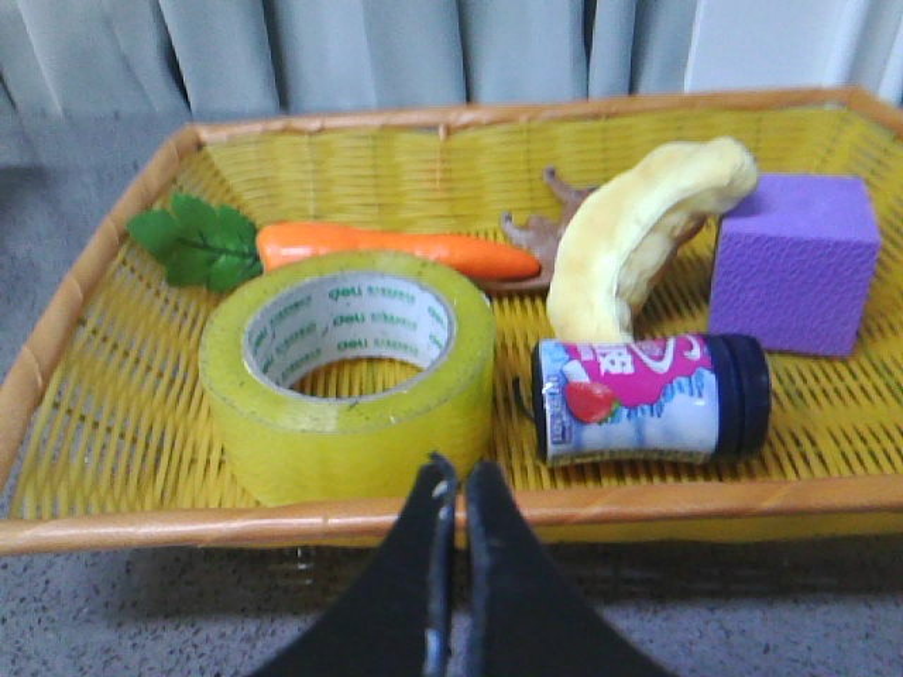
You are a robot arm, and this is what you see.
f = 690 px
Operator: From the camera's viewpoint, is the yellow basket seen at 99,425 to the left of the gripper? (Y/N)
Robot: Y
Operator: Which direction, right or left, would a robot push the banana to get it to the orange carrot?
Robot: left
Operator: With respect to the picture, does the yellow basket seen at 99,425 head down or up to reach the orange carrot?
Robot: up
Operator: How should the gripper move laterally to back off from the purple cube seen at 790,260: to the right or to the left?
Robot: left
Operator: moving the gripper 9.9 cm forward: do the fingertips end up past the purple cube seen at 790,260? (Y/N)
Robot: N
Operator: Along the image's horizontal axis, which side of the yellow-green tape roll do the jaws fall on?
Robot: right
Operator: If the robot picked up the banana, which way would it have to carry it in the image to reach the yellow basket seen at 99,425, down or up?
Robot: down
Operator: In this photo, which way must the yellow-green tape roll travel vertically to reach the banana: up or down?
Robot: up
